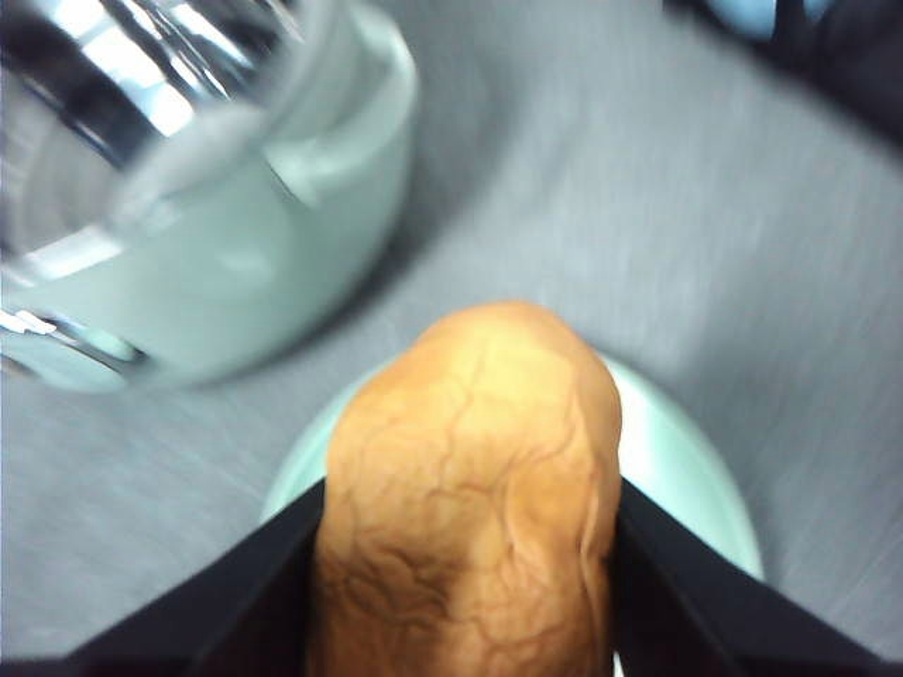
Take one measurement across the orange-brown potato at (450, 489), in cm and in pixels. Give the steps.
Physical span ≈ 4.2 cm
Edges: (326, 487), (618, 493)
Apparent span = √((618 - 326)² + (493 - 487)²) = 292 px
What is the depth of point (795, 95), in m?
0.336
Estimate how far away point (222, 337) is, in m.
0.277
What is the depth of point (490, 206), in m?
0.345
